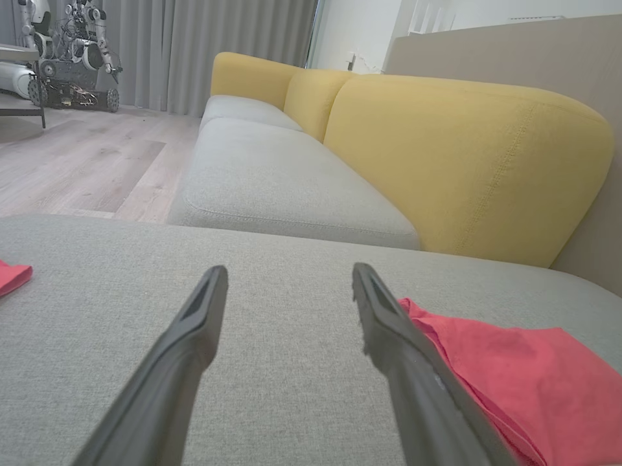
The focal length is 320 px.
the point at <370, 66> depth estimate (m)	1.95
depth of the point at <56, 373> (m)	0.20
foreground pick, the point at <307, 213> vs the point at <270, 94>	point at <307, 213>
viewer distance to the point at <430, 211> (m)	0.79
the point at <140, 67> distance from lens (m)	3.10
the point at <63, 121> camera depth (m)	2.12
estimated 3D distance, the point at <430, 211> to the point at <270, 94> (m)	2.30
